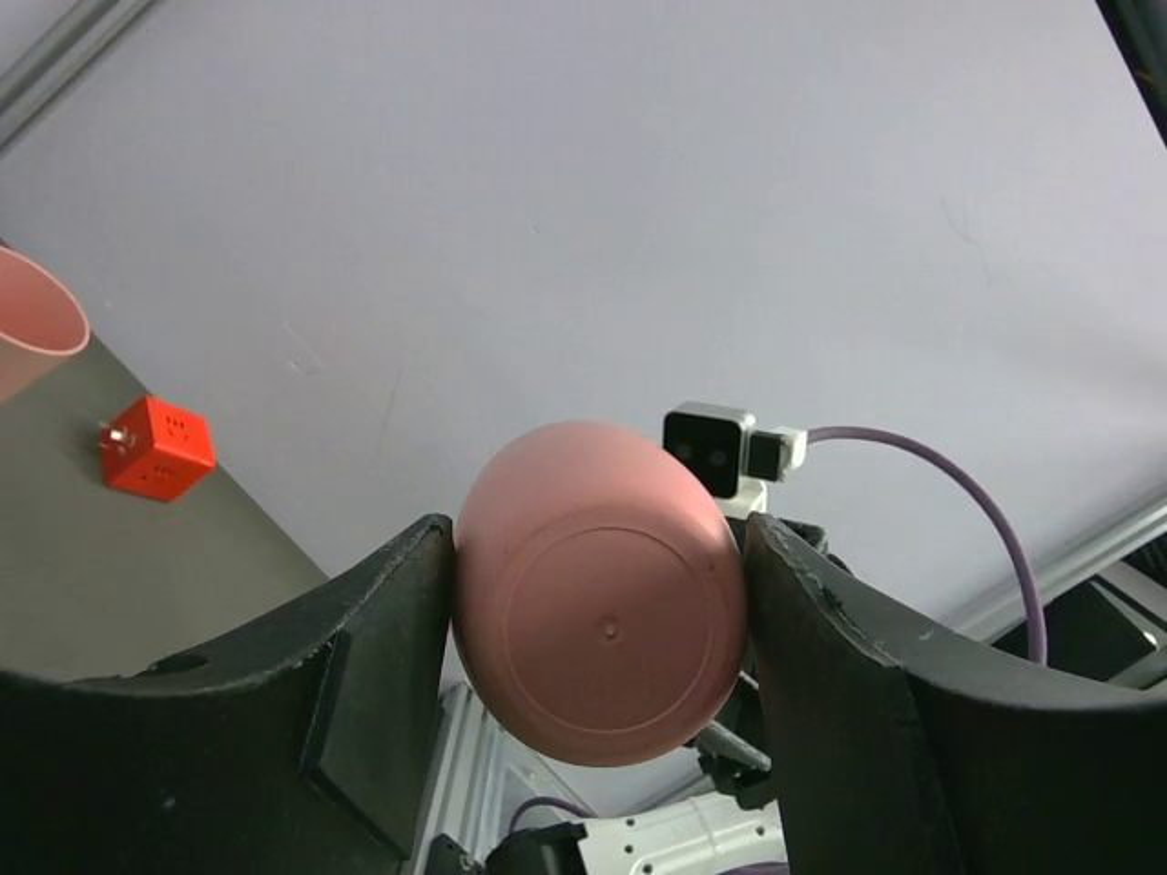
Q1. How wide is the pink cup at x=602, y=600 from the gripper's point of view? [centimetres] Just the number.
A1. 5.4

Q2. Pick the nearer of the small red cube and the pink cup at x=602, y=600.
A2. pink cup

